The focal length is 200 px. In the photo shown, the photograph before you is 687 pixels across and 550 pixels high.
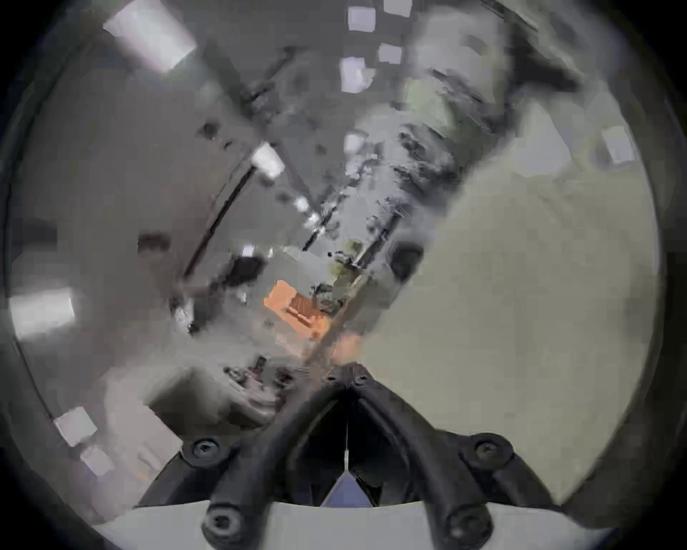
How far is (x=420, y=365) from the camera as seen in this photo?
57.9 cm

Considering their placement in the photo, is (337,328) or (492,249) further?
(337,328)

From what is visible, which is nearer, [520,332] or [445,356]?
[520,332]

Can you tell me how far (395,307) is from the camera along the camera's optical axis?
3.556 ft

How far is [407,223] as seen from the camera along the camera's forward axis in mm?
1637

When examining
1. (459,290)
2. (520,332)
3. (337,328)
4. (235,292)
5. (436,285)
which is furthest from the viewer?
(235,292)

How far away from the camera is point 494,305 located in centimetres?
44.4

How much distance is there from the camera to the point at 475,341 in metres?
0.444

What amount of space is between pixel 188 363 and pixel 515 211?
5.891 m

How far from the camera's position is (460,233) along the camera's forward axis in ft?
2.816

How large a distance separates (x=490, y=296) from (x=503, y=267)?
9.5 cm

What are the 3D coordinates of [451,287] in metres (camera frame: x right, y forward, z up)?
(0.397, 0.687, -0.045)

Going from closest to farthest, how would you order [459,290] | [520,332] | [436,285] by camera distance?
[520,332], [459,290], [436,285]

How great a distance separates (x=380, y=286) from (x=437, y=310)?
102.3 centimetres

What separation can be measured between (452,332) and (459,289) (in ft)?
0.530

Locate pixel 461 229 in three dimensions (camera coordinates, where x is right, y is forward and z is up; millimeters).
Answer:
(576, 881, 226)

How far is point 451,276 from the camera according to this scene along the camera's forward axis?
726 mm

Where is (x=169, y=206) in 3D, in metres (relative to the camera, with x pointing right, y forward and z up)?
(-4.311, 3.628, 1.718)

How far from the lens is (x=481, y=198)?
0.821 m

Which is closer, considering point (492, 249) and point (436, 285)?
point (492, 249)

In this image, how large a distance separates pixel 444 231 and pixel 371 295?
32.76 inches

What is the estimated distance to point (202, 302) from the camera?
484.1cm

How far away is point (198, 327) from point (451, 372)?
6.708 metres
